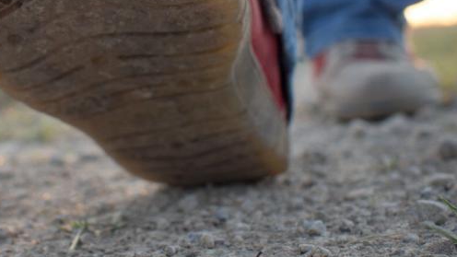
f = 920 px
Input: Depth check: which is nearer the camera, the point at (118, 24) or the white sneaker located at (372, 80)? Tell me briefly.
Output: The point at (118, 24) is closest.
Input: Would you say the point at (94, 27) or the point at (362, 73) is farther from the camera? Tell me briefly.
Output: The more distant is the point at (362, 73).
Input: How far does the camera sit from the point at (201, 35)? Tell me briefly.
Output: Roughly 14.7in.
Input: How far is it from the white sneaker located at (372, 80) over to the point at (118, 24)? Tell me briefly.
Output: I'd say 13.7in.
